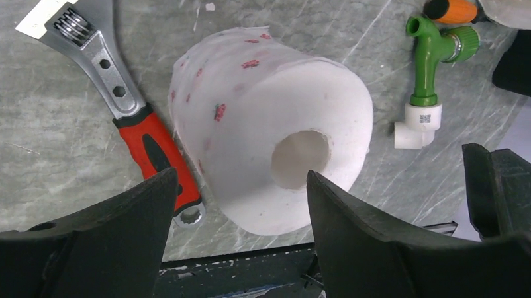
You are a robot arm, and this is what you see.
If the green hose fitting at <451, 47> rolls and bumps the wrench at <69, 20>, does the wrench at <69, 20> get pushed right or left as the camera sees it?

Left.

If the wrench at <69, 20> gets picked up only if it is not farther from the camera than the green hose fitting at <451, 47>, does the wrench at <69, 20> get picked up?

Yes.

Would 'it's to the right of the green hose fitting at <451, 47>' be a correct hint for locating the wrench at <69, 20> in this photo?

No.

